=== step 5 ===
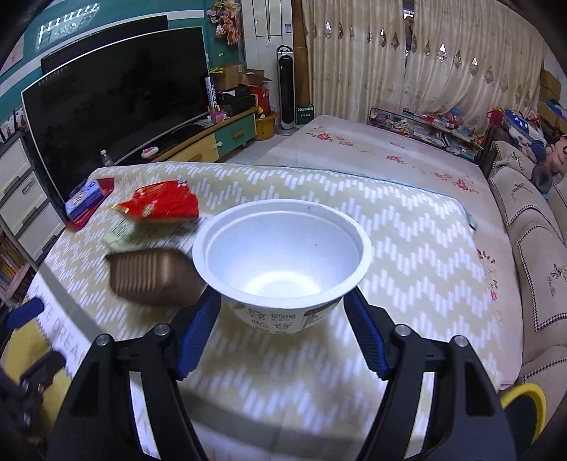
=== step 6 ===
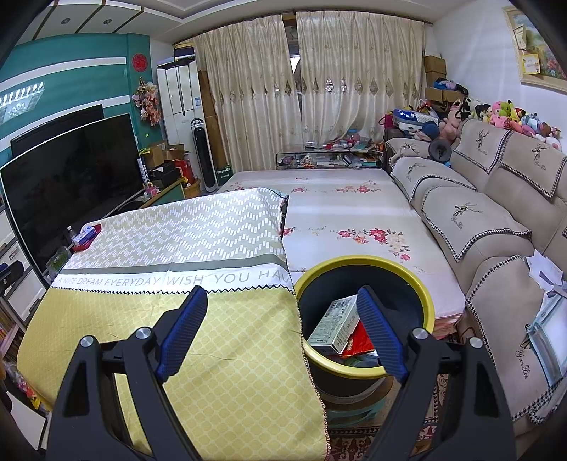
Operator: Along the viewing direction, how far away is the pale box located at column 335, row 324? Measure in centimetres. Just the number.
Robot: 33.6
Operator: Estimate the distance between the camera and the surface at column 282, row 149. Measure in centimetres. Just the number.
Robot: 275.6
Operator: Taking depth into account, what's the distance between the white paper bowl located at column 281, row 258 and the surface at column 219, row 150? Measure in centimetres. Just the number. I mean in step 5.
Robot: 164.4
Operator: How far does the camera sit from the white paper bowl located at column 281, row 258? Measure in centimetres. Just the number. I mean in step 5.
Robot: 13.9
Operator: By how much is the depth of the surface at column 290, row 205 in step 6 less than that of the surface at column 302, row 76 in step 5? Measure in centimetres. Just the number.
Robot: 30.0
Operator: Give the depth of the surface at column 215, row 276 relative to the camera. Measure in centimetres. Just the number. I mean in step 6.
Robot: 31.6
